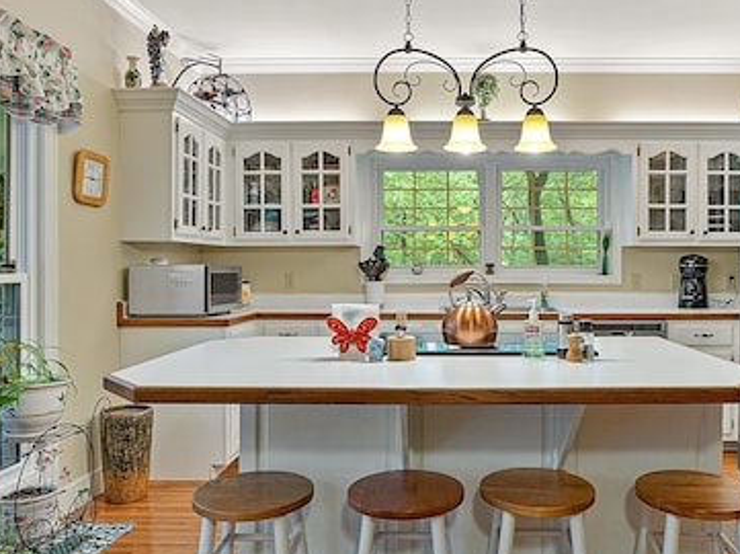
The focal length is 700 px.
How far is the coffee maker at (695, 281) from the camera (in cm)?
473.8
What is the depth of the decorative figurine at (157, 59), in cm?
379.8
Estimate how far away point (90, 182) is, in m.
3.488
